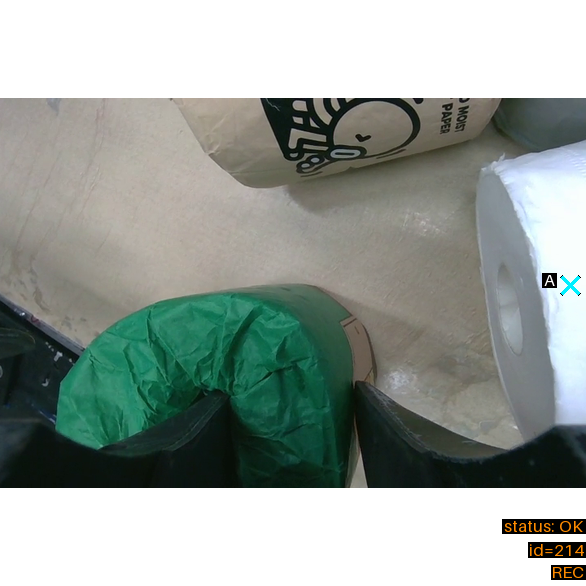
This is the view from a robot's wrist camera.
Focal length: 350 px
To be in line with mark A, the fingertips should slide 67 mm right.
